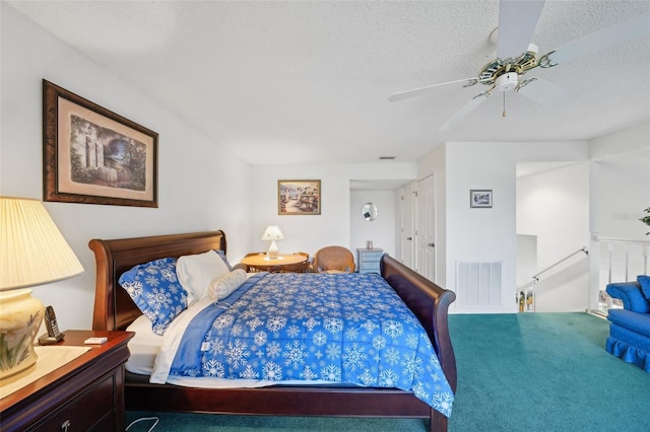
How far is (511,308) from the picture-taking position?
3428 millimetres

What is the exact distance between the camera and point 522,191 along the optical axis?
5.32m

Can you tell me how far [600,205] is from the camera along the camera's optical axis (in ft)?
12.0

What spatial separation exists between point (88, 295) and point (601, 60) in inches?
147

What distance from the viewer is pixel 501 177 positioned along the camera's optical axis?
11.3 ft

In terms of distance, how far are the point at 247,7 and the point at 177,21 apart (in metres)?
0.40

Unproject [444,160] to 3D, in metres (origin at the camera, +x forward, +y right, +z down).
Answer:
(3.50, 1.73, -0.80)

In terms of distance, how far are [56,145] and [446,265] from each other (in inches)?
157

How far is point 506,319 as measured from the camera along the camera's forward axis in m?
3.20

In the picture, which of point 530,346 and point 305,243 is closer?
point 530,346

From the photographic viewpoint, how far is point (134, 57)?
5.08 ft

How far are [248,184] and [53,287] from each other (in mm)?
3306

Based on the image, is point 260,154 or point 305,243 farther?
point 305,243

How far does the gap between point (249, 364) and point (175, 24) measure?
195cm

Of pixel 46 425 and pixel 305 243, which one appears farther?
pixel 305 243

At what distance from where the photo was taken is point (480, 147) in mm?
3455

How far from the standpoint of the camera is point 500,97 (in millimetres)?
2162

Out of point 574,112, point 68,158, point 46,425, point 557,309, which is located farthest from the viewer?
point 557,309

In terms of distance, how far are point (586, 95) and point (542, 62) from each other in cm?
145

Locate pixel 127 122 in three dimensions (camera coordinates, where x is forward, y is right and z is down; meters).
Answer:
(1.83, -1.49, -0.71)

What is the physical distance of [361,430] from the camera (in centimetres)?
153

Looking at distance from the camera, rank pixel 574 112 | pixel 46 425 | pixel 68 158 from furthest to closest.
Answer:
pixel 574 112 > pixel 68 158 > pixel 46 425

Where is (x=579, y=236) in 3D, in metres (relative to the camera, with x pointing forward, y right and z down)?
(3.62, 3.82, 0.31)
